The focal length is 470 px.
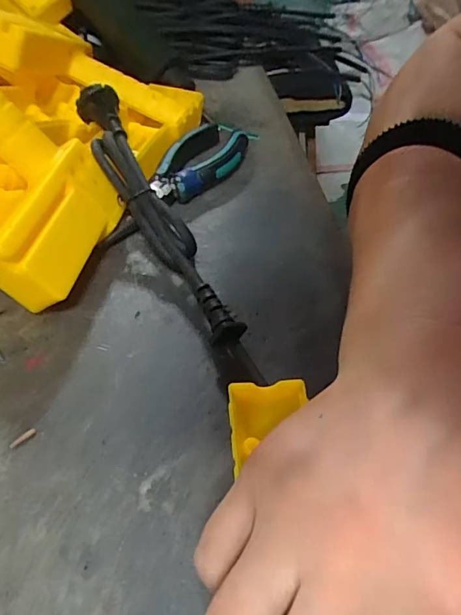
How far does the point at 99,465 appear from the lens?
216 millimetres

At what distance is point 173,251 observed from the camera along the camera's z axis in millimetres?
283

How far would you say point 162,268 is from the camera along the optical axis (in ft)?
0.981

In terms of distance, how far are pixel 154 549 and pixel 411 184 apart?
0.191 m

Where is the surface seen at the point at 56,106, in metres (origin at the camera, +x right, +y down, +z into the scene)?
(-0.143, -0.165, 0.382)

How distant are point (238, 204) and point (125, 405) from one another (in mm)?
180

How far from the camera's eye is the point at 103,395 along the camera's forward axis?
23.9 centimetres

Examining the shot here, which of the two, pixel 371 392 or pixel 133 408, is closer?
pixel 371 392

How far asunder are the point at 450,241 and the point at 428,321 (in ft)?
0.133

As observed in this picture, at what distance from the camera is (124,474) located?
213mm

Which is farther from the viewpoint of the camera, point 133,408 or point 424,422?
point 133,408

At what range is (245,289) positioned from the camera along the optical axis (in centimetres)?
29.1

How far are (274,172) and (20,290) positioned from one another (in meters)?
0.219

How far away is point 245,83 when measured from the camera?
484 mm

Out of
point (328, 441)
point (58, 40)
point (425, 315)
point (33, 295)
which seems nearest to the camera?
point (328, 441)

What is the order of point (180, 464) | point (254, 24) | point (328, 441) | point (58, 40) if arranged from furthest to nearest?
point (254, 24)
point (58, 40)
point (180, 464)
point (328, 441)

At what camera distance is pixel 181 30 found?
0.504 meters

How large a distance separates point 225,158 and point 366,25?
231.4cm

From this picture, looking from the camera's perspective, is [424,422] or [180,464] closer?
[424,422]

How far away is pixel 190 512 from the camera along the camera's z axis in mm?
204

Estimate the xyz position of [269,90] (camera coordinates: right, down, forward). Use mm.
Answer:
(42, -229, 491)

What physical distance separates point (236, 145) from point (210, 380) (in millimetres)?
215

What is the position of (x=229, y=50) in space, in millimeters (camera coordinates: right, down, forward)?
(-1, -270, 490)
